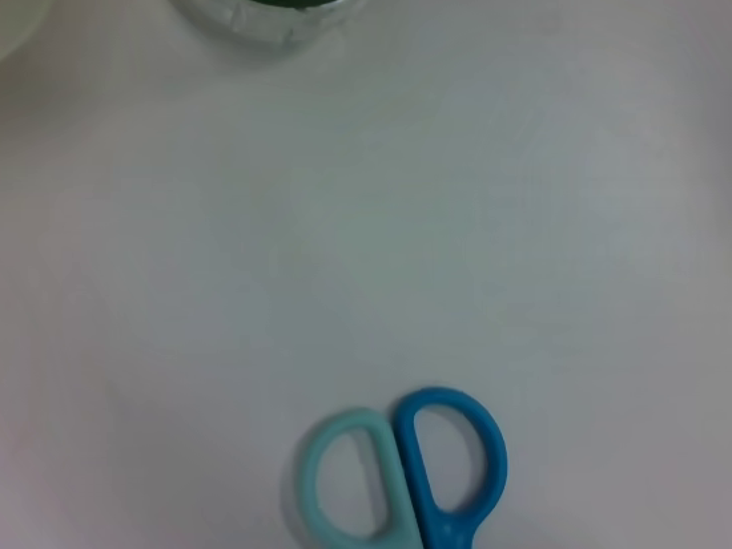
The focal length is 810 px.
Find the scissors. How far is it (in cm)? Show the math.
Position in the image: (418, 523)
Edges: (300, 467), (506, 467)
Apparent span = 506 − 300 = 206 px
True span ≈ 5.2 cm
Depth = focal length × true span ÷ apparent span = 810 × 5.2 ÷ 206 = 20.4 cm
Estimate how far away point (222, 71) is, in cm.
21.4
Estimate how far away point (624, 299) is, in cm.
22.3
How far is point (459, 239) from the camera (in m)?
0.22
